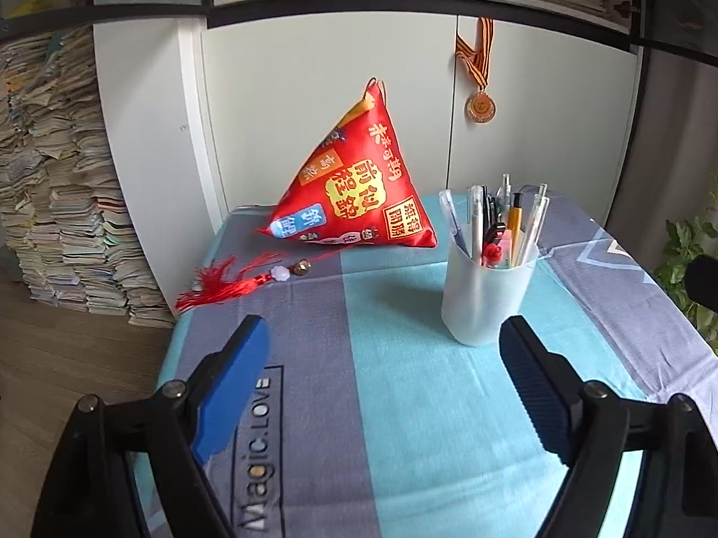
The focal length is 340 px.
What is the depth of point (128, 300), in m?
0.873
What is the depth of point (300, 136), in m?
0.673
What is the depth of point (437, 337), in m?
0.303
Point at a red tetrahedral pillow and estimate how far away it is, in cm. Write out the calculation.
Position in the image: (352, 191)
Endpoints: (277, 206), (403, 162)
Size in the image = √((403 - 277)² + (206 - 162)²) = 133 px
Actual size ≈ 15.1 cm
Distance from the camera = focal length × actual size / size in the image = 340 × 15.1 / 133 = 38.6 cm
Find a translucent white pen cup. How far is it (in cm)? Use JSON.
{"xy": [480, 298], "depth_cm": 26.1}
